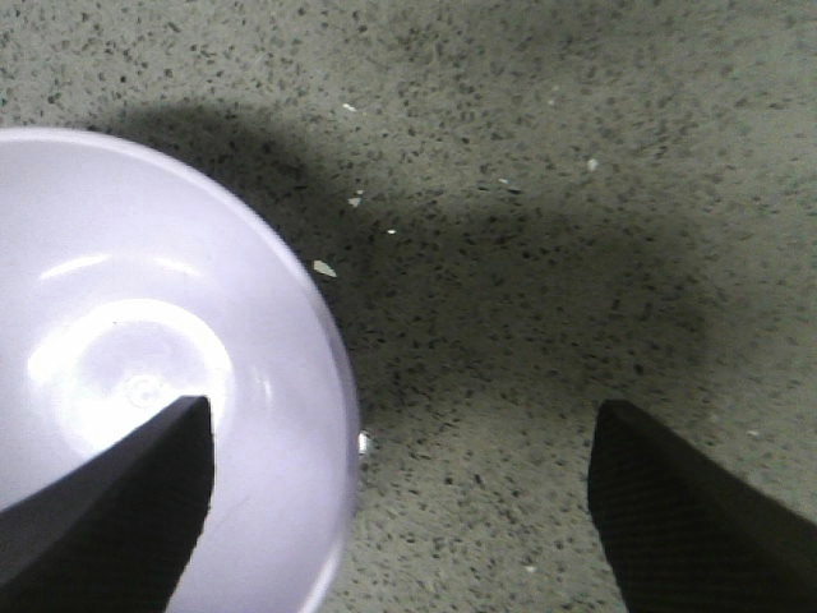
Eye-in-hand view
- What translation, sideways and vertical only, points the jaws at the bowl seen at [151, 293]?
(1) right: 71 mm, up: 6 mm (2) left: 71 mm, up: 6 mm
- 2
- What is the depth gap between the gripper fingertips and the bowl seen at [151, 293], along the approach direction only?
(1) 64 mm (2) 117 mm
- 1
